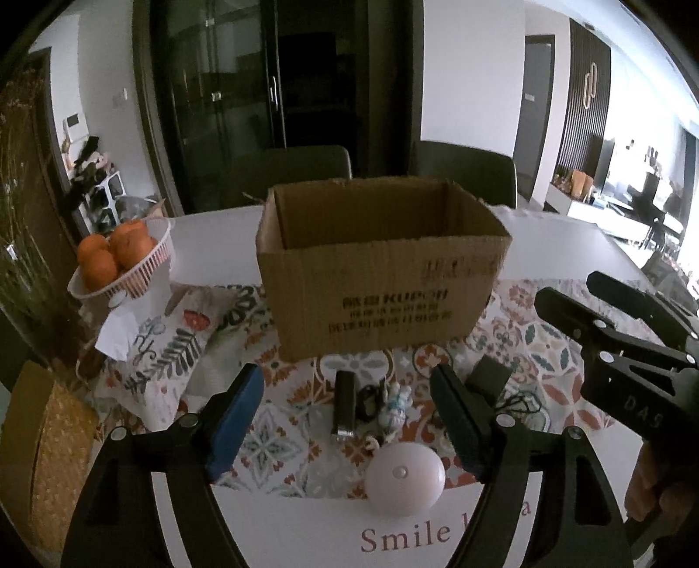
Input: I'd like the distance from the camera to the surface at (x=279, y=149).
Output: about 60.6 centimetres
Input: What is the distance between the camera and the surface at (x=461, y=256)?
Output: about 21.8 centimetres
Input: Depth reading at the surface at (x=226, y=254)?
Output: about 46.3 centimetres
Input: What's the 3D distance the surface at (x=226, y=254) to the surface at (x=461, y=256)?
Output: about 41.0 centimetres
Input: As seen in the photo, which lies farther from the camera: the surface at (x=267, y=125) or the surface at (x=270, y=380)?
Output: the surface at (x=267, y=125)
